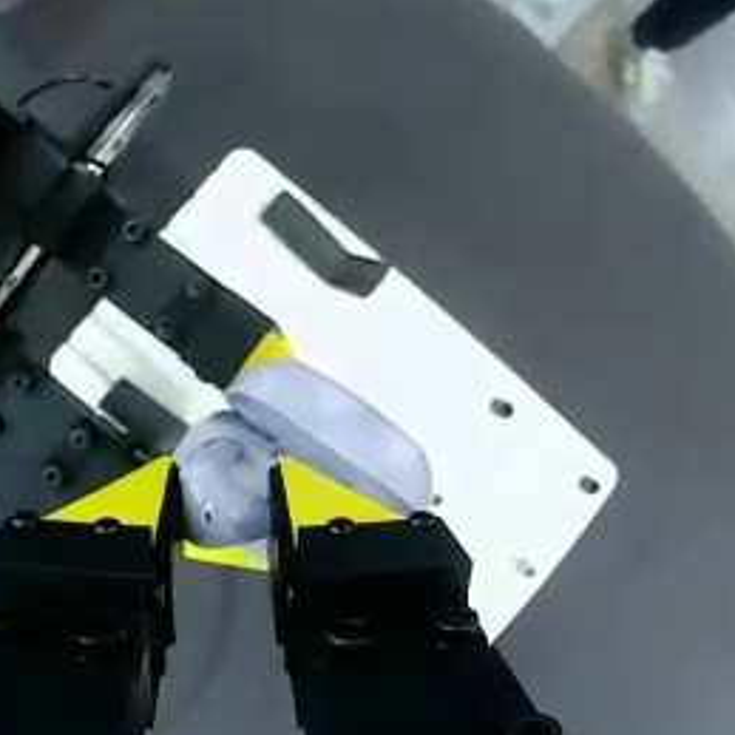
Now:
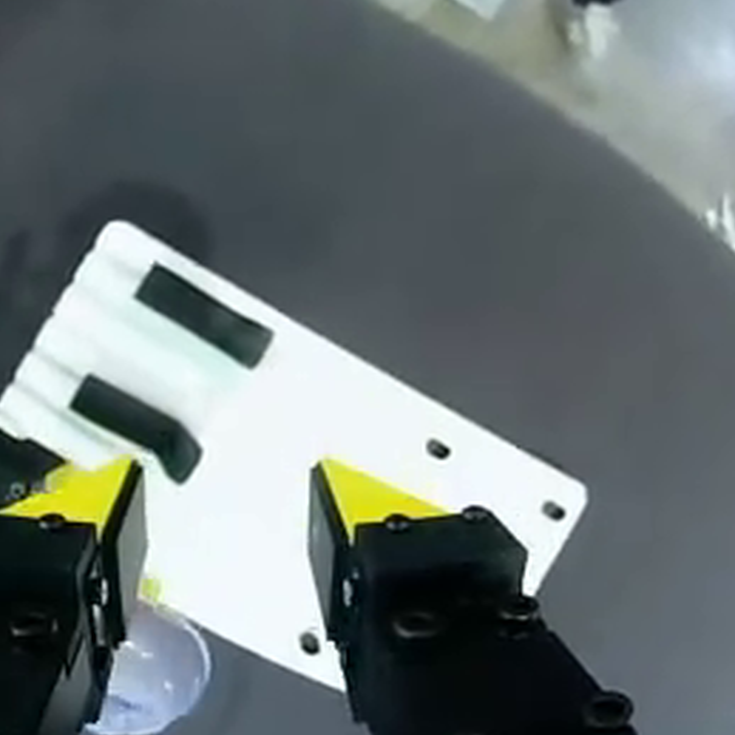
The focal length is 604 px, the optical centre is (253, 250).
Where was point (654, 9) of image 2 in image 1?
[706, 64]
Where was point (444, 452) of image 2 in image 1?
[506, 412]
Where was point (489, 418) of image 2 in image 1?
[545, 389]
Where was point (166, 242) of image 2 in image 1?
[287, 176]
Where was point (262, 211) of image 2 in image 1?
[376, 165]
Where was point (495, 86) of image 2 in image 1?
[585, 96]
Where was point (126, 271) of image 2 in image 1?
[250, 194]
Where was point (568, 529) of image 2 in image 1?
[599, 504]
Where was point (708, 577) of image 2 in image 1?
[704, 581]
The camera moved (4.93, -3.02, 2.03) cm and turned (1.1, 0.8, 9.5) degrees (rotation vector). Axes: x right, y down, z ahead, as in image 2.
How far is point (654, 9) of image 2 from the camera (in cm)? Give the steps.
Same point in image 1: (706, 64)
Lens distortion: too large to triangulate
Depth by eye ≈ 110.6 cm
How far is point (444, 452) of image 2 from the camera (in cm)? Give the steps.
Same point in image 1: (506, 412)
Lens distortion: too large to triangulate
Depth by eye ≈ 27.5 cm
